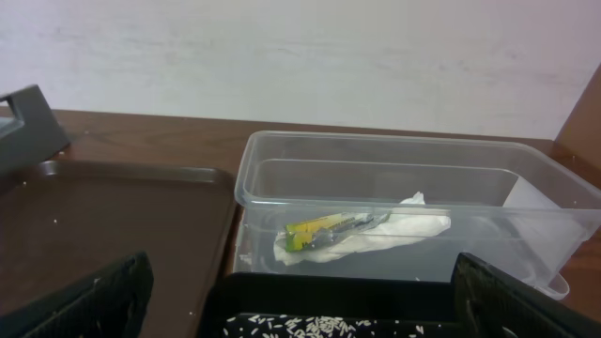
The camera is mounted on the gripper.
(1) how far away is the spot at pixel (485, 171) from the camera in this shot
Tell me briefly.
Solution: 365 millimeters.
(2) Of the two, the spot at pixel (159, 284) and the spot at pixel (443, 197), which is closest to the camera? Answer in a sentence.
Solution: That's the spot at pixel (159, 284).
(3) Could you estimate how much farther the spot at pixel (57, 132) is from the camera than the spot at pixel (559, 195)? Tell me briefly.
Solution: Close to 168 millimeters.
